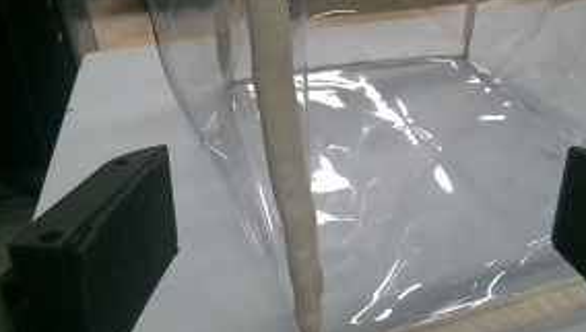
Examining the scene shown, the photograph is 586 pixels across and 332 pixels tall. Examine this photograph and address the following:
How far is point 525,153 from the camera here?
0.826ft

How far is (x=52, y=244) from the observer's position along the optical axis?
0.06 m

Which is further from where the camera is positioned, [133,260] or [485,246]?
[485,246]

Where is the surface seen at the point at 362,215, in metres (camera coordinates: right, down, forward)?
(0.033, 0.024, 0.214)

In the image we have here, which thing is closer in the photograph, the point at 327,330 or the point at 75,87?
the point at 327,330

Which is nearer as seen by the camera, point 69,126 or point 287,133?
point 287,133

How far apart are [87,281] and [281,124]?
0.210ft

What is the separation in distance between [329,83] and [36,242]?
0.976ft

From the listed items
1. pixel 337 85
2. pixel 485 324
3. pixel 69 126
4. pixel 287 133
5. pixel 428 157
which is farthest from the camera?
pixel 337 85

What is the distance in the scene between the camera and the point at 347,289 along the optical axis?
0.18 m

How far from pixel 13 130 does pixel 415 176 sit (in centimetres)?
127.9

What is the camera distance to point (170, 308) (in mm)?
178

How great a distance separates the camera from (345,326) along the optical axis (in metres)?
0.17

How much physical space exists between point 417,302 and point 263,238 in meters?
0.07

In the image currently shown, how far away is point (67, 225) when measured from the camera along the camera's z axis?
0.222ft

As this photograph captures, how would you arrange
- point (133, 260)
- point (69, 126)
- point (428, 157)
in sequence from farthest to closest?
point (69, 126), point (428, 157), point (133, 260)

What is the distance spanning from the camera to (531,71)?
357mm

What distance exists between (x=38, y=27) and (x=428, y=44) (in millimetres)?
1066

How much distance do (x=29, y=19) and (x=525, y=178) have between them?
1.22 meters

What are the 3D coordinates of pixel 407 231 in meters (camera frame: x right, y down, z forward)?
(0.053, 0.030, 0.203)

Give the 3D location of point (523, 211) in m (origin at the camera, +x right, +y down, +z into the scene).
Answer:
(0.111, 0.022, 0.210)

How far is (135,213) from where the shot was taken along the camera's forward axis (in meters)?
0.08

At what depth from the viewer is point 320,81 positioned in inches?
13.71
